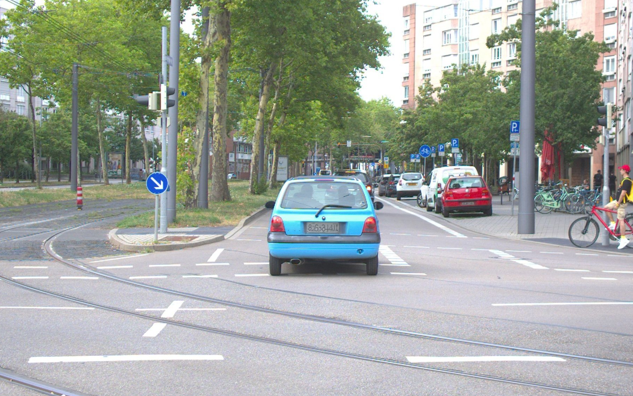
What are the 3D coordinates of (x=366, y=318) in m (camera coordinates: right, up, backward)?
(0.54, -1.28, -12.93)

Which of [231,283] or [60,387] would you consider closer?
[60,387]

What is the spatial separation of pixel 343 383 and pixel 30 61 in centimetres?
5786

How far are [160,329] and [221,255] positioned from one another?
925cm

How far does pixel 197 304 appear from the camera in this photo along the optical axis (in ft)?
47.1

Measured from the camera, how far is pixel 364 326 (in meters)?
12.5

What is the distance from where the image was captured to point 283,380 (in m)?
9.05

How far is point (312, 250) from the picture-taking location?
16164 millimetres

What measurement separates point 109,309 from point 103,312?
40 centimetres

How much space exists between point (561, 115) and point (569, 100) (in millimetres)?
3750

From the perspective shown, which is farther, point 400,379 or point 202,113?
point 202,113

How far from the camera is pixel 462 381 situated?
9321 mm

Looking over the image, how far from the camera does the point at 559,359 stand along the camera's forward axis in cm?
1042

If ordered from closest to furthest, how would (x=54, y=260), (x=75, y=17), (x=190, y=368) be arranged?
(x=190, y=368) < (x=54, y=260) < (x=75, y=17)

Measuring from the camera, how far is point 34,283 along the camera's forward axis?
53.8ft

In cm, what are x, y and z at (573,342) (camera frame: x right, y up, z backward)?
(239, -134, -1123)

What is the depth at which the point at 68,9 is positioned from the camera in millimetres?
77632

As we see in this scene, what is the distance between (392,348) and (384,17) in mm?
53381

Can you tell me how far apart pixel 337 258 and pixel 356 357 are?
586cm

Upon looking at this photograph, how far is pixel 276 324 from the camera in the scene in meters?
12.5

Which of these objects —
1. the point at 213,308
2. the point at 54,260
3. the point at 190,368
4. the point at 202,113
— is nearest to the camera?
the point at 190,368

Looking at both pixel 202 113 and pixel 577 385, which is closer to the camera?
pixel 577 385

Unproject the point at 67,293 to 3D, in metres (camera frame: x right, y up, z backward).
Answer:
(-3.16, -1.20, -15.25)
